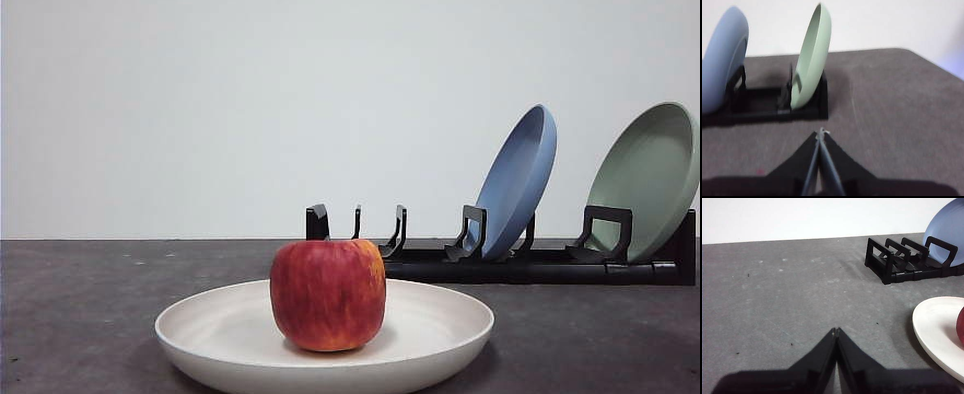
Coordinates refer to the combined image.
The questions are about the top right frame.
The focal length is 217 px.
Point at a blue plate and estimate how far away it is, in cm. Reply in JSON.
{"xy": [721, 59], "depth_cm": 31.4}
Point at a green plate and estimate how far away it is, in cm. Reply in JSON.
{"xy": [813, 54], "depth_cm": 30.9}
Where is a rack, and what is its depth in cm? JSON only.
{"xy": [760, 106], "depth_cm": 43.1}
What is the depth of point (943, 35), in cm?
77.0
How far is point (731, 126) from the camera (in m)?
0.38
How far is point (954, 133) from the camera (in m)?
0.36
